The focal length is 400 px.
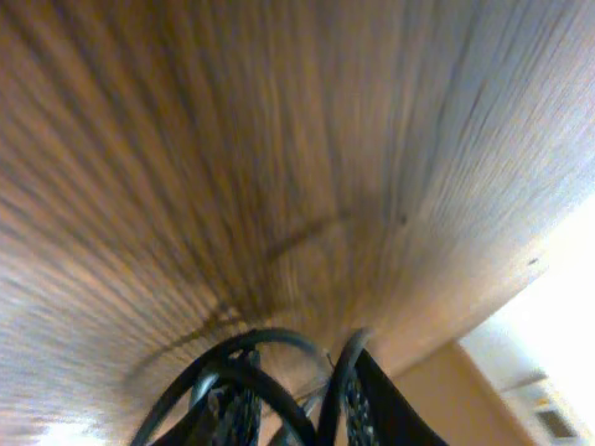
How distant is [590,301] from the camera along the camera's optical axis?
1.894 ft

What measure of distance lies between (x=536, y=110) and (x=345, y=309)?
0.264 ft

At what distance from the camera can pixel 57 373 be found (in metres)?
0.068

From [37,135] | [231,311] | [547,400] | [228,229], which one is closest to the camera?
[37,135]

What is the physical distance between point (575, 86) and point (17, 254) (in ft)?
0.361

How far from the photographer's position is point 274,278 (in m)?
0.084

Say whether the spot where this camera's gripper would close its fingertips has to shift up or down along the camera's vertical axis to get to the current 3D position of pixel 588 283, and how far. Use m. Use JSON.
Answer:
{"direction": "down", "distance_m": 0.054}

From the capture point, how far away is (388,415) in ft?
0.208

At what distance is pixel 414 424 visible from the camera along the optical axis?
0.198ft

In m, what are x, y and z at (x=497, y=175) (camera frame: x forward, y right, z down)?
(0.109, 0.055, -0.013)

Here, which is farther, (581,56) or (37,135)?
(581,56)

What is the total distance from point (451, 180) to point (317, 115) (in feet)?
0.177

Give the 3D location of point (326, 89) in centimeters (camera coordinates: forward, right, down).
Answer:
(4.9, 0.4, -1.6)

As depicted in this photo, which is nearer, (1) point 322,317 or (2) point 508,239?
(1) point 322,317

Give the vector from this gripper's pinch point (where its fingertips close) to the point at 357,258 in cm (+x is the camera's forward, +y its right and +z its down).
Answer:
(0.6, 1.3, -2.5)

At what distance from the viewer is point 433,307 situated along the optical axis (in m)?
0.241

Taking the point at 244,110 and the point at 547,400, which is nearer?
the point at 244,110

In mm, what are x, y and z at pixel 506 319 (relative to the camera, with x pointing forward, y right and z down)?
(792, 421, 194)

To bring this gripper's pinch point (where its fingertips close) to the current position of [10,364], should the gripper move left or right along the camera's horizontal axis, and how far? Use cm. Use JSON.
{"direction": "left", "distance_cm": 4.4}

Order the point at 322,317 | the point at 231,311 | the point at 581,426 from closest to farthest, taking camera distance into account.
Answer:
the point at 231,311 < the point at 322,317 < the point at 581,426

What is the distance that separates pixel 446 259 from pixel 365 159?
0.106 m

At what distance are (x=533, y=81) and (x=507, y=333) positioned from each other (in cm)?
87.1

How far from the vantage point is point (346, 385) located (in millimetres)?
86

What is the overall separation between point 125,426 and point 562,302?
71.3cm

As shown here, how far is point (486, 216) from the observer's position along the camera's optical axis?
0.448 feet

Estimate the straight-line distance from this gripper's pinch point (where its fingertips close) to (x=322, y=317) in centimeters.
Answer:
3.3

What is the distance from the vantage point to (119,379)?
0.275 feet
